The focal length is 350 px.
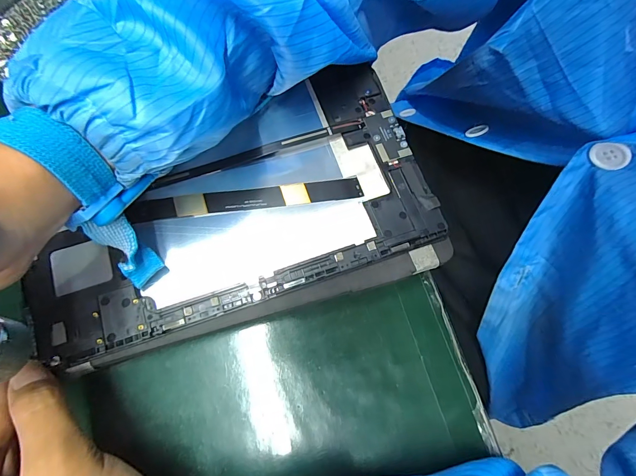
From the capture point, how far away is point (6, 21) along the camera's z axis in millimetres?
263

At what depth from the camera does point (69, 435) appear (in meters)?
0.147

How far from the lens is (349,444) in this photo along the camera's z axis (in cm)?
19.7

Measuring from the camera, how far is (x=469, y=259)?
1.265 ft

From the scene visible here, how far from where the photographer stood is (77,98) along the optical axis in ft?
0.442

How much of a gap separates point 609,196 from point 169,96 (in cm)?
24.8

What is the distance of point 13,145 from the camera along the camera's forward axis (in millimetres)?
127

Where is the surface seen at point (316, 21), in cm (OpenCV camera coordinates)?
(-0.1, -11.2, 17.9)

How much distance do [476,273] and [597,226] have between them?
6.81 inches

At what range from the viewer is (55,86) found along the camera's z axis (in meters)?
0.131

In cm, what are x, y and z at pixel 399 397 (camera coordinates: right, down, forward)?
(4.8, 9.5, 20.6)

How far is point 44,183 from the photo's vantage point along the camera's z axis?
0.437 ft

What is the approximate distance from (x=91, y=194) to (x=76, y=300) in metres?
0.074

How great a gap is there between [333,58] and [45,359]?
0.223 metres

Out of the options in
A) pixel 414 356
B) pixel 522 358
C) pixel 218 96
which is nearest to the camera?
pixel 218 96

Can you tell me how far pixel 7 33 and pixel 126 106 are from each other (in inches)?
8.89

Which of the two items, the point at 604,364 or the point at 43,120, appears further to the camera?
the point at 604,364

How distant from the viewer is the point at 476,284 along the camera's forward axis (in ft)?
1.258

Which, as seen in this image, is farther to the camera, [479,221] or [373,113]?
[479,221]

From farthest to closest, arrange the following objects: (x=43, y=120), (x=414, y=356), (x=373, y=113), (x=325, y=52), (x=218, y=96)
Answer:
(x=373, y=113) > (x=414, y=356) > (x=325, y=52) > (x=218, y=96) > (x=43, y=120)

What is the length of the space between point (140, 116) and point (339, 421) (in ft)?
0.611

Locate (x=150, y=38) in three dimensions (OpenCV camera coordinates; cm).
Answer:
(-7.7, -9.2, 16.1)

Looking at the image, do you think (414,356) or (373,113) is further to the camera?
(373,113)
